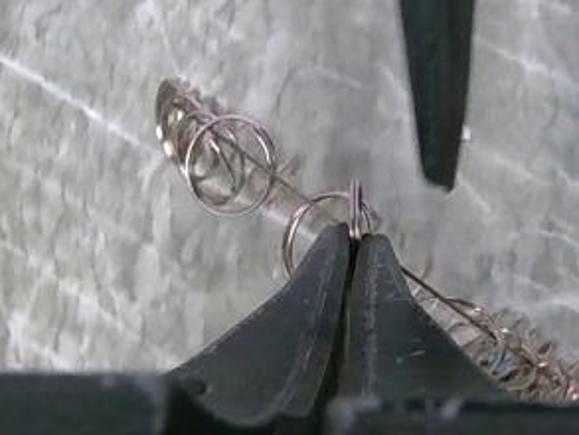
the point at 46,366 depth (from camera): 37 centimetres
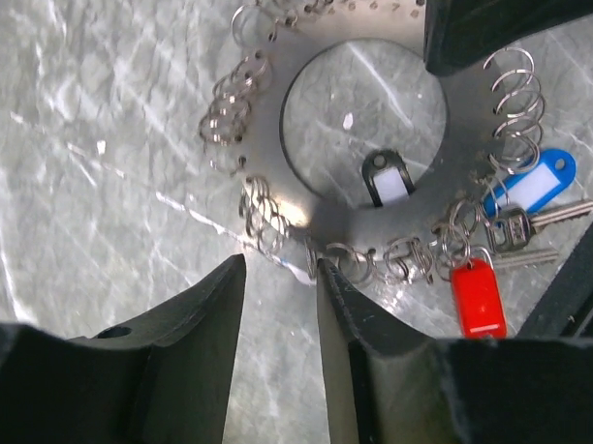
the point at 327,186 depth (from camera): 21 centimetres
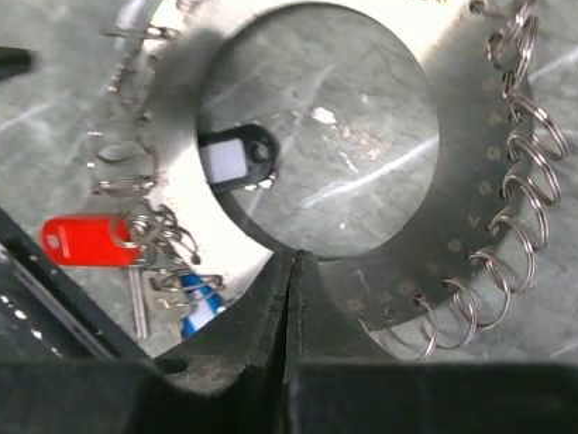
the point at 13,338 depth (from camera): 28 centimetres
